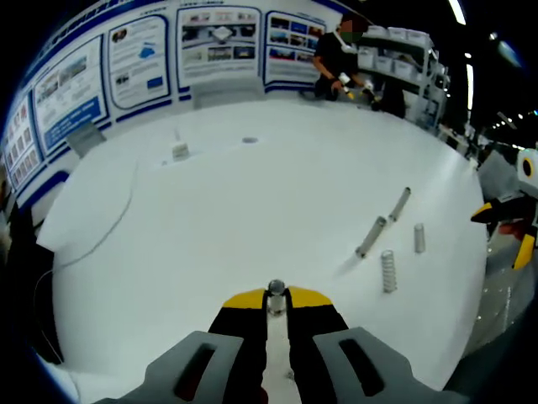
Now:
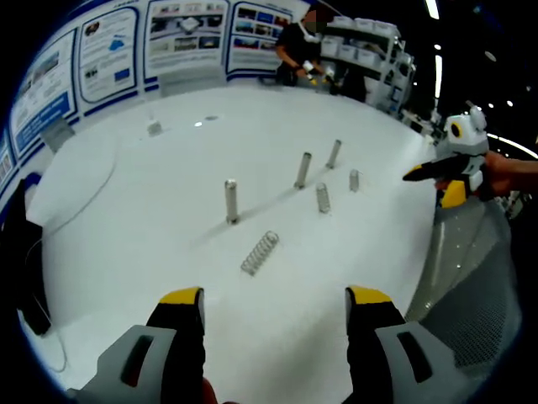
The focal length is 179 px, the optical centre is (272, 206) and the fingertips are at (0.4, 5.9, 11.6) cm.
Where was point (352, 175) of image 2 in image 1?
[417, 229]
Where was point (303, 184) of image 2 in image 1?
[367, 252]
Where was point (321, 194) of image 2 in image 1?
[387, 268]
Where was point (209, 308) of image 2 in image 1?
out of view
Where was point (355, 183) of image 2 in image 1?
[420, 240]
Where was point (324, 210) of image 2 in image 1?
[390, 290]
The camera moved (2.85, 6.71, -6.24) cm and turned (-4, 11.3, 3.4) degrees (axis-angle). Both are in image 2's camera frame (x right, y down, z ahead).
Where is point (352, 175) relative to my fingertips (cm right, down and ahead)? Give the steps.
In image 1: (417, 229)
Lens distortion: too large to triangulate
Depth by eye ≈ 30.7 cm
Right of the camera ≈ 15.1 cm
Down from the camera ≈ -5.7 cm
Offset = (right, down, depth) − fingertips = (15.1, -5.7, 30.7) − (0.4, 5.9, 11.6) = (14.7, -11.6, 19.1) cm
If I closed now, would that point be between the fingertips? no
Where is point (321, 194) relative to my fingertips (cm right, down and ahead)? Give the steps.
In image 1: (387, 268)
Lens distortion: too large to triangulate
Depth by eye ≈ 25.8 cm
Right of the camera ≈ 7.3 cm
Down from the camera ≈ -1.7 cm
Offset = (right, down, depth) − fingertips = (7.3, -1.7, 25.8) − (0.4, 5.9, 11.6) = (6.9, -7.6, 14.2) cm
If I closed now, would that point be between the fingertips? no
